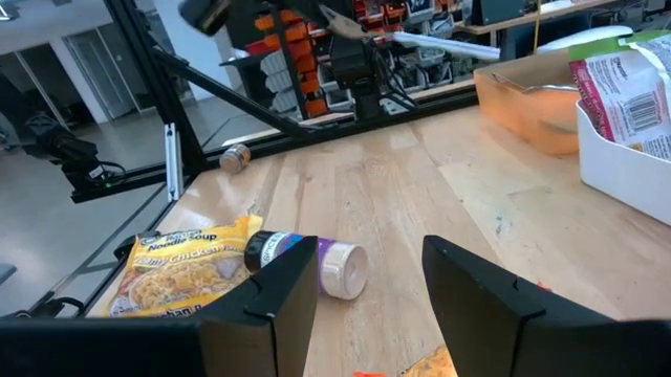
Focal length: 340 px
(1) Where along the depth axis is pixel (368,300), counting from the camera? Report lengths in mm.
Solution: 280 mm
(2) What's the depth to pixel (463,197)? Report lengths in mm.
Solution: 376 mm
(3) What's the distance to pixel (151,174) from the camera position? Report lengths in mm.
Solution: 682 mm
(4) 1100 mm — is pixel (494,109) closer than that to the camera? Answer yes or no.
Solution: yes
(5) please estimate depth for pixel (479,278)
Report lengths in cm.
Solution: 7.3 cm
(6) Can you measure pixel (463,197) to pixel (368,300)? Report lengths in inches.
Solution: 6.8 in
